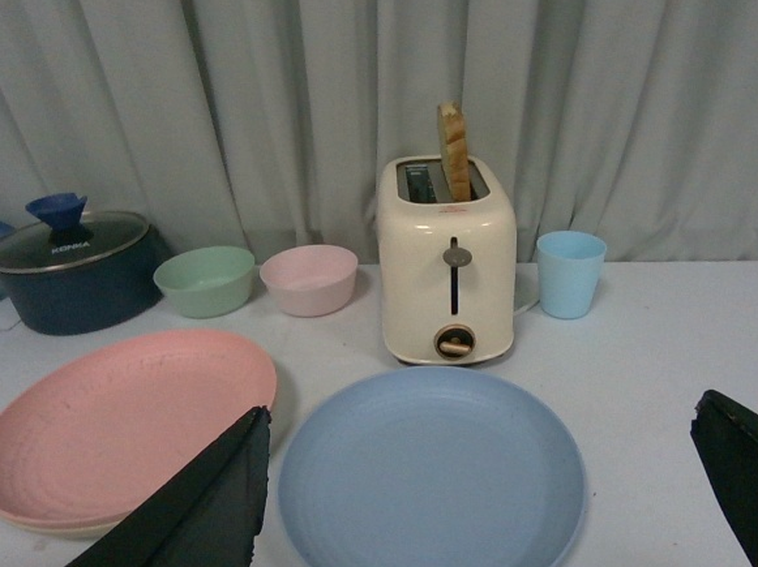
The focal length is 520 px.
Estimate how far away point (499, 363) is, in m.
0.533
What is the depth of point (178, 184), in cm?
65.3
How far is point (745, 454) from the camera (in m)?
0.083
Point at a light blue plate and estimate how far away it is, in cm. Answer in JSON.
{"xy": [431, 484], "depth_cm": 39.8}
